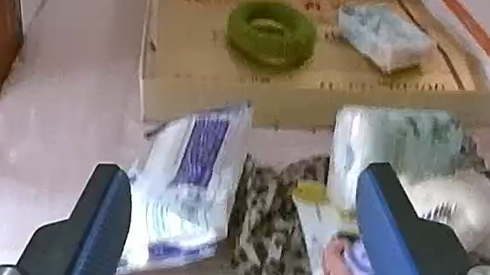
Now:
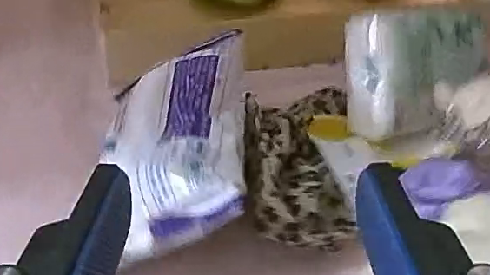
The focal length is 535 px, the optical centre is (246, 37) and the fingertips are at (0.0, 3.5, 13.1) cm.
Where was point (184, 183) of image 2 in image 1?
[179, 222]
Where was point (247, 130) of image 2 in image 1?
[240, 186]
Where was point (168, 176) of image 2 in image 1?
[168, 214]
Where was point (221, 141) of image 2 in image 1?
[216, 193]
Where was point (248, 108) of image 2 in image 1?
[246, 167]
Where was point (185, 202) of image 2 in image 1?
[177, 236]
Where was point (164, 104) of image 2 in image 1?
[180, 154]
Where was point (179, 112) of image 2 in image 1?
[189, 163]
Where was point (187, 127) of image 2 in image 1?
[192, 177]
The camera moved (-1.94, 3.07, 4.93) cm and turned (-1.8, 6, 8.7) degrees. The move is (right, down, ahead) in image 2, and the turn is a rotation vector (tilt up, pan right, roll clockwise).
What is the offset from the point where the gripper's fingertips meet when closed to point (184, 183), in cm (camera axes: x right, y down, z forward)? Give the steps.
Same point in image 1: (179, 222)
Lens distortion: too large to triangulate
Estimated depth ~ 16.9 cm
Right of the camera ~ -2.0 cm
Down from the camera ~ 4.8 cm
From the fingertips = (right, down, depth) - fingertips = (-2.0, 4.8, 16.9) - (0.0, 3.5, 13.1) = (-2.0, 1.3, 3.8) cm
Between the fingers? no
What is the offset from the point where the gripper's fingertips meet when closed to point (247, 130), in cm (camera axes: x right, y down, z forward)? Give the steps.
Same point in image 1: (240, 186)
Lens distortion: too large to triangulate
Estimated depth ~ 21.0 cm
Right of the camera = (x - centre x) * depth / focal length = (247 - 246) * 21.0 / 535 = 0.0 cm
Down from the camera = (y - centre y) * depth / focal length = (130 - 37) * 21.0 / 535 = 3.7 cm
From the fingertips = (right, down, depth) - fingertips = (0.0, 3.7, 21.0) - (0.0, 3.5, 13.1) = (0.0, 0.2, 7.9) cm
Between the fingers? no
